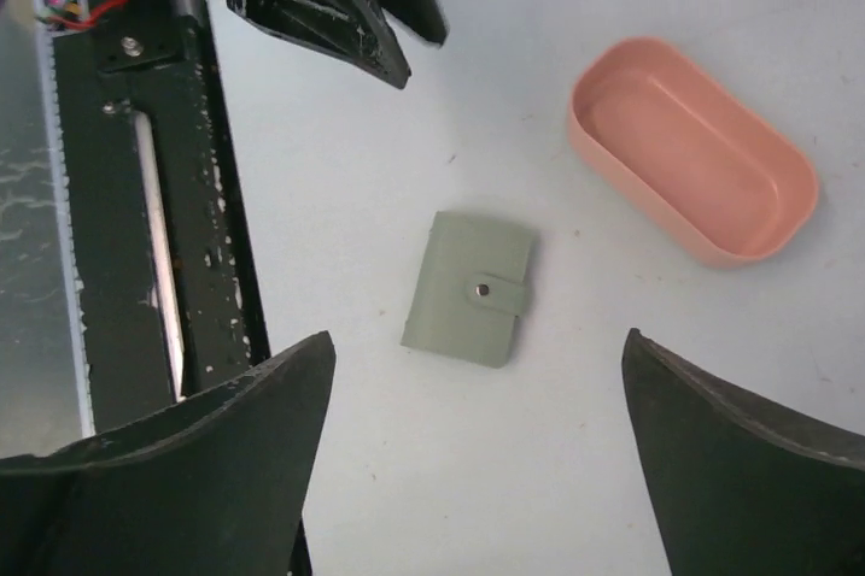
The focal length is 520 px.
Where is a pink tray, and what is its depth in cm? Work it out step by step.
Position in the image: (706, 169)
Endpoints: (590, 69), (788, 239)
Span in the image = √((788 − 590)² + (239 − 69)²) = 261 px
Actual span ≈ 19.2 cm
Distance from the camera = focal length × actual span ÷ span in the image = 520 × 19.2 ÷ 261 = 38.3 cm
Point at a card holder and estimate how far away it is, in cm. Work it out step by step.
Position in the image: (472, 293)
Endpoints: (455, 356), (492, 218)
Span in the image = √((492 − 455)² + (356 − 218)²) = 143 px
Actual span ≈ 10.7 cm
Distance from the camera = focal length × actual span ÷ span in the image = 520 × 10.7 ÷ 143 = 38.9 cm
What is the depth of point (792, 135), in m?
0.42
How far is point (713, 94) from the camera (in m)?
0.39
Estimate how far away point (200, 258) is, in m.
0.40
